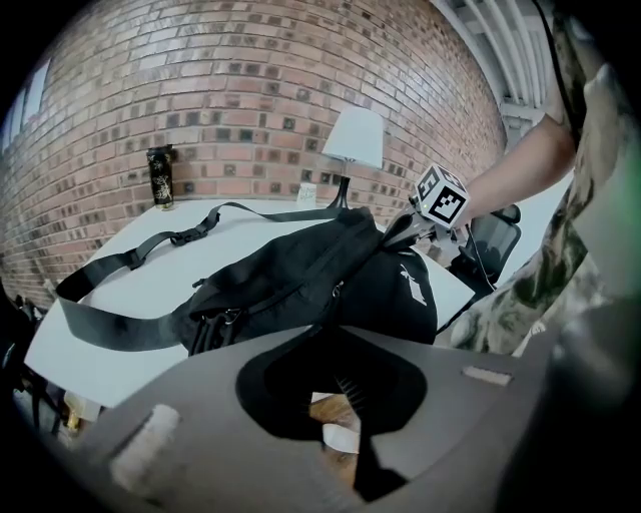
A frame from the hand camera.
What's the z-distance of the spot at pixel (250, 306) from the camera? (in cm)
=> 12.7 centimetres.
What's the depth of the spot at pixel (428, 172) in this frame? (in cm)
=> 21.7 centimetres.
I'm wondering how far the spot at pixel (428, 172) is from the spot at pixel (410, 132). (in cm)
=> 67.1 centimetres.
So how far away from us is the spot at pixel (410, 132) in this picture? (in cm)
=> 59.4 centimetres.
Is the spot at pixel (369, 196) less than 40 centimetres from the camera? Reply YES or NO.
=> NO.
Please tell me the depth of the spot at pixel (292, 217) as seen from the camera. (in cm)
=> 40.4 centimetres.
